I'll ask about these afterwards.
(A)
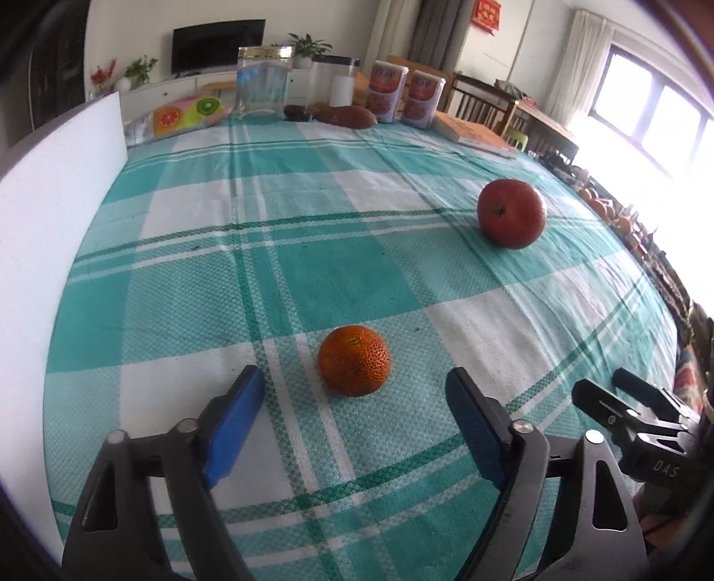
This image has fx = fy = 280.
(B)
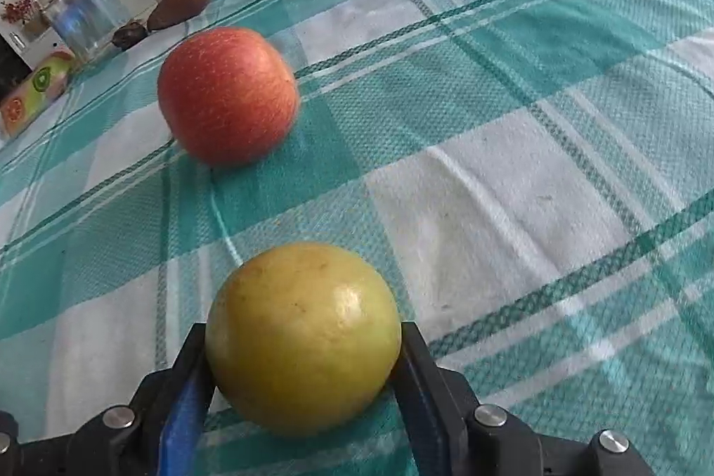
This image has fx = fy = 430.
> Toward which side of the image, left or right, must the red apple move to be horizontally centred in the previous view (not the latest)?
left
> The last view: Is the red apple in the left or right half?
left
